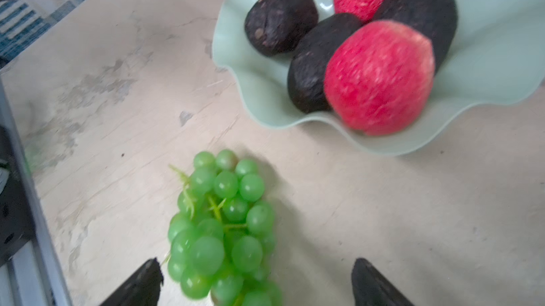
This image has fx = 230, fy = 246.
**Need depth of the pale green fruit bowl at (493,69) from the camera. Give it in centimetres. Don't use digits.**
Fourteen centimetres

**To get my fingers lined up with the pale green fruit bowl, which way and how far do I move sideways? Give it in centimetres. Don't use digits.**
Right fifteen centimetres

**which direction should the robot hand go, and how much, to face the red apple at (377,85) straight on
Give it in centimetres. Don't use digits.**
Right six centimetres and up six centimetres

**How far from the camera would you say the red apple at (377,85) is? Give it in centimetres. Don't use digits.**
Eleven centimetres

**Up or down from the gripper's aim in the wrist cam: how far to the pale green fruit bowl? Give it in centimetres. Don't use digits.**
Up six centimetres

